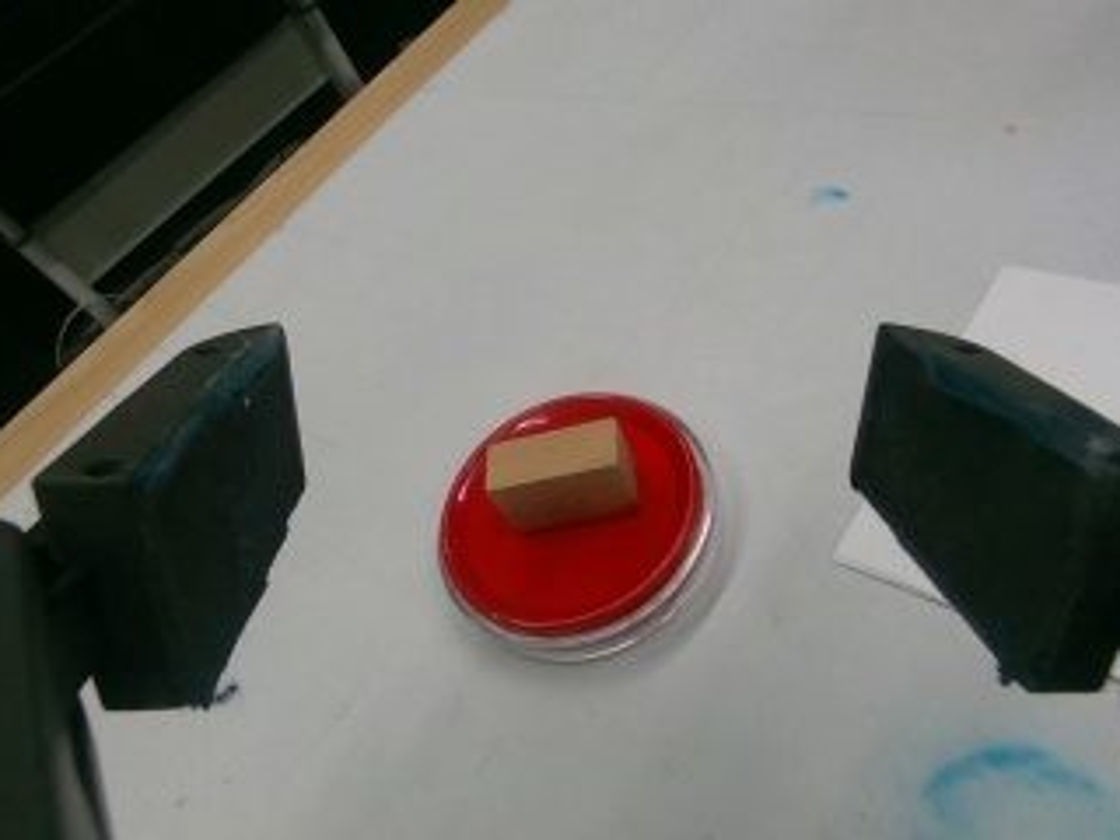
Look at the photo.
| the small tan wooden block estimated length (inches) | 1.5 |
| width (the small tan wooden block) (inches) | 1.0 |
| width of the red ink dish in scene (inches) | 3.0 |
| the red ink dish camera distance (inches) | 7.7 |
